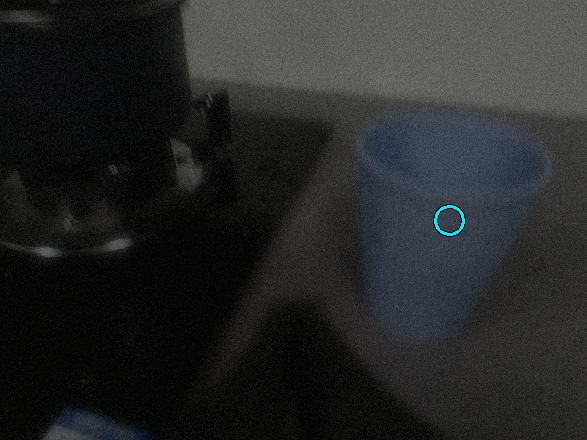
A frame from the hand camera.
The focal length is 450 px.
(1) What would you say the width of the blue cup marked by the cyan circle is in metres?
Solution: 0.075 m
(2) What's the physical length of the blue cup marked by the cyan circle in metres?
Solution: 0.117 m
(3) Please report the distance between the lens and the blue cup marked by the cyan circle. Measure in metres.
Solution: 0.183 m
